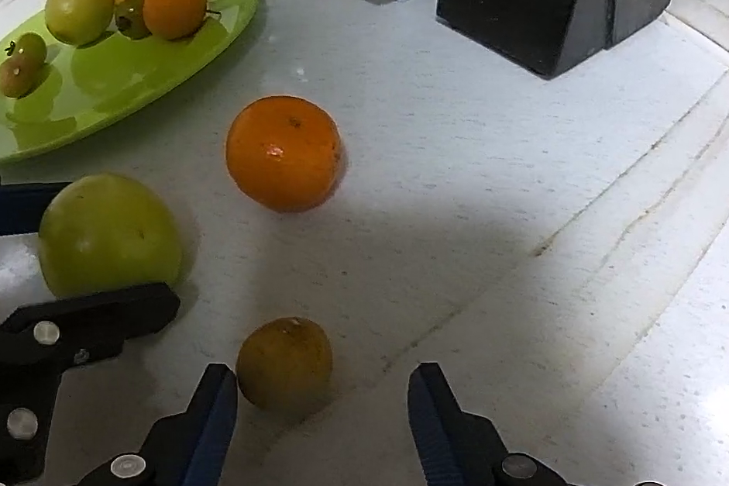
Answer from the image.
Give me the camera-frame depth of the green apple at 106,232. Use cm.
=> Roughly 13.2 centimetres.
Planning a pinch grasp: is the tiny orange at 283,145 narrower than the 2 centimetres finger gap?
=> No
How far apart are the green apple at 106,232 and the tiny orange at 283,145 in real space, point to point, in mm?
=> Straight line: 62 millimetres.
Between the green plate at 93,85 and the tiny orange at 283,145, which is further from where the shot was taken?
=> The green plate is farther.
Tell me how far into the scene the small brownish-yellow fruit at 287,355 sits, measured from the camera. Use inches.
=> 4.7 inches, roughly.
